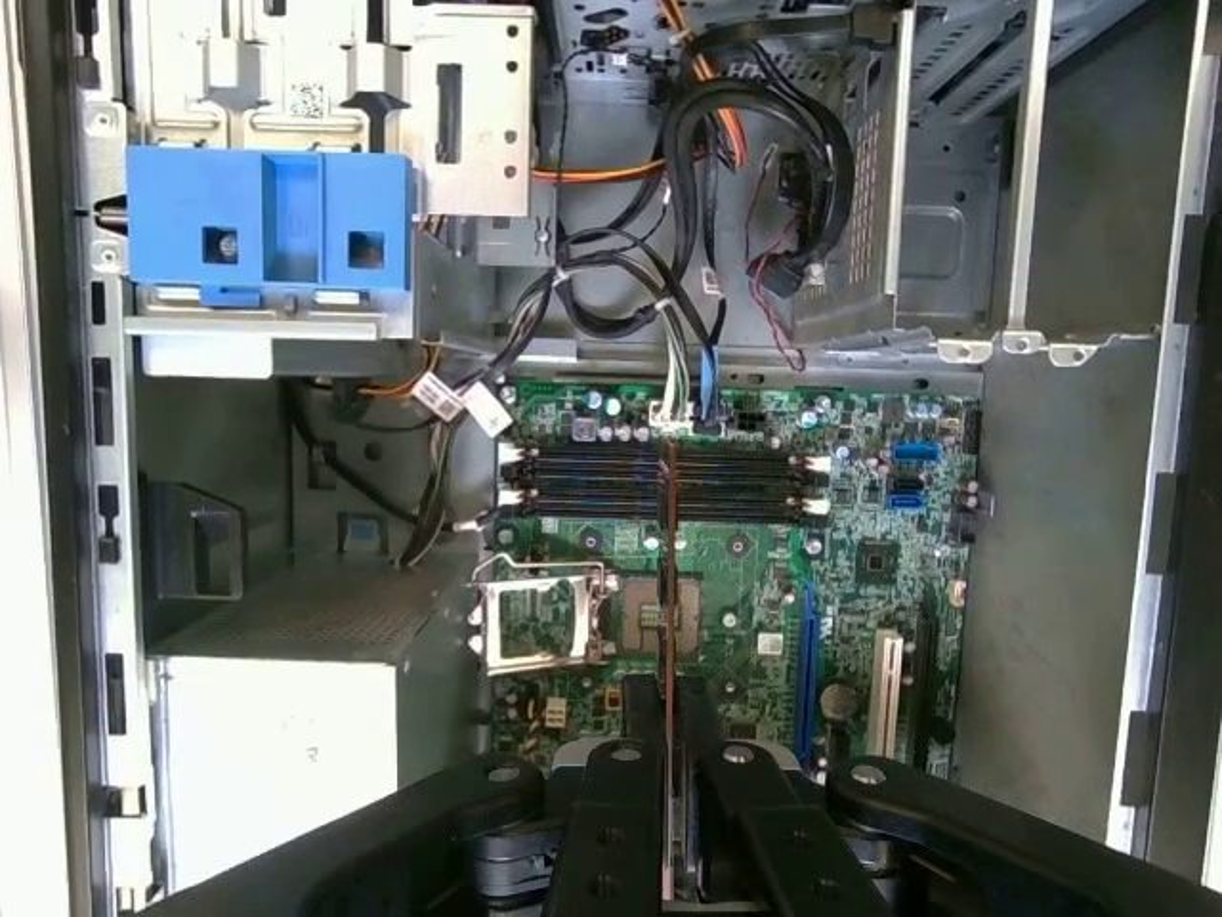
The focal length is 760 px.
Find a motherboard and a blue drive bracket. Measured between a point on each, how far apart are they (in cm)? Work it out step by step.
Motherboard: pixel (829, 501), depth ≈ 38.2 cm
Blue drive bracket: pixel (235, 224), depth ≈ 21.8 cm
Difference in the image plane ≈ 23.7 cm
Depth difference = 38.2 − 21.8 = 16.4 cm
Distance = √(difference in the image plane² + depth difference²) = √(23.7² + 16.4²) = 28.8 cm
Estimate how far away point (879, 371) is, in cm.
38.3
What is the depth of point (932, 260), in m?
0.380
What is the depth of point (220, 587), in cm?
24.6
